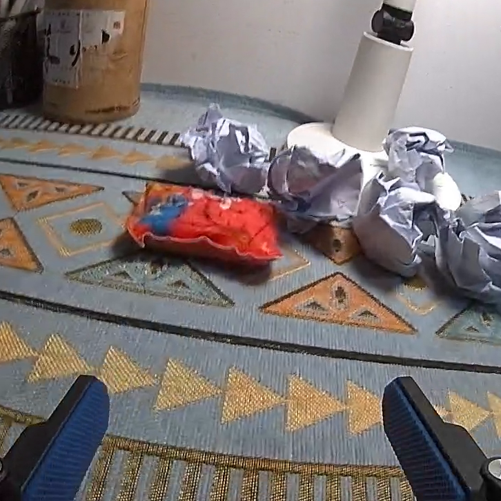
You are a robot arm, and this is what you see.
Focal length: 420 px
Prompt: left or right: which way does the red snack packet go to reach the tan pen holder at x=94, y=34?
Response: Left.

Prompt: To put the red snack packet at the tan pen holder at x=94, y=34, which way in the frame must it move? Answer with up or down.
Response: Up.

